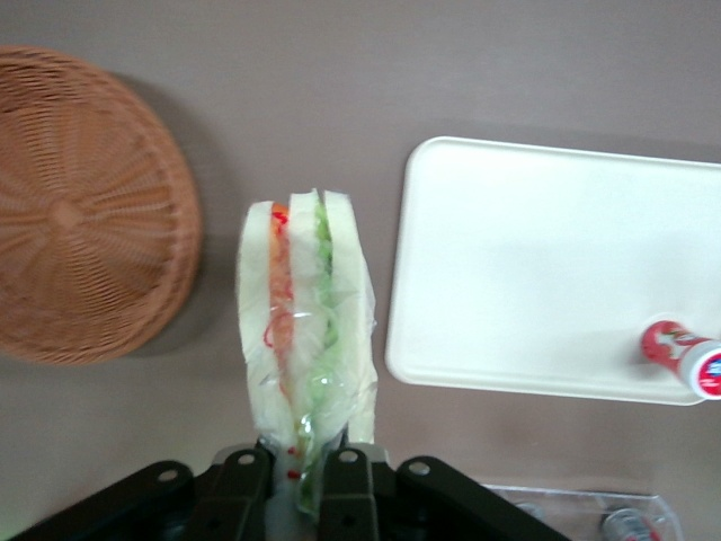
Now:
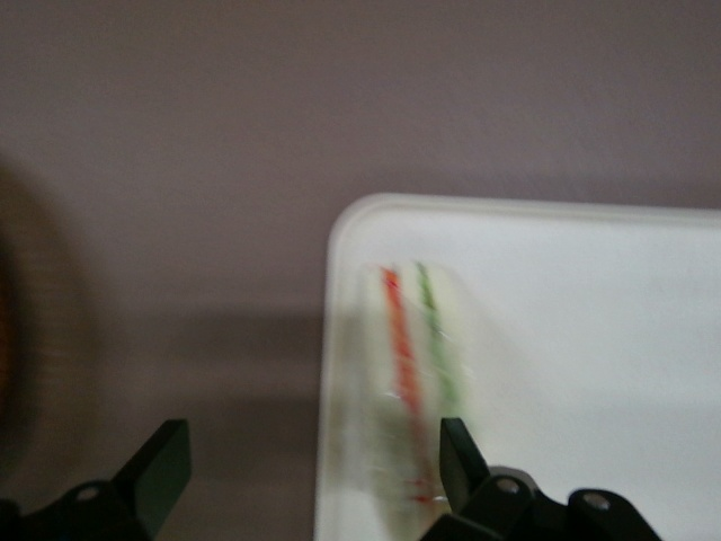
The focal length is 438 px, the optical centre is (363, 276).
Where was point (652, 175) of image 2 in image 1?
[595, 131]
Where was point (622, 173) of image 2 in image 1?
[579, 129]
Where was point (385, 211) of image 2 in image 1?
[443, 146]
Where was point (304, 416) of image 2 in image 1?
[384, 271]
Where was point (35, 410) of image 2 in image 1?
[205, 270]
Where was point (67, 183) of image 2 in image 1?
[229, 118]
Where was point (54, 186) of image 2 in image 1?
[220, 120]
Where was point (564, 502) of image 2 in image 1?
on the gripper
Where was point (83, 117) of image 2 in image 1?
[243, 73]
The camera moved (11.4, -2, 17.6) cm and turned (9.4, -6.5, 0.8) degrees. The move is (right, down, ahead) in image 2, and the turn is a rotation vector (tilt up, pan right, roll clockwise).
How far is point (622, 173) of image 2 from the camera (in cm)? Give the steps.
Match in image 1: (579, 129)
Lens distortion: small
Corrected for the turn = (579, 129) rotated by (-9.4, 6.5, -0.8) degrees = (632, 195)
Shift in y = 195 - 173 = 22 px
Pixels from centre = 195 - 276 = -81 px
Depth = (focal length * move down - pixels from centre * move ahead) / shift = (438 * (-2) - (-81) * 17.6) / 22 = (-876 - (-1425.6)) / 22 = 549.6 / 22 = 25.0 cm
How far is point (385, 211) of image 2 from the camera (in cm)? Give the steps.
Match in image 1: (443, 146)
Lens distortion: small
Corrected for the turn = (443, 146) rotated by (-9.4, 6.5, -0.8) degrees = (491, 217)
Shift in x = 491 - 385 = 106 px
Pixels from centre = 491 - 363 = 128 px
Depth = (focal length * move right - pixels from centre * move ahead) / shift = (438 * 11.4 - 128 * 17.6) / 106 = (4993.2 - 2252.8) / 106 = 2740.4 / 106 = 25.9 cm
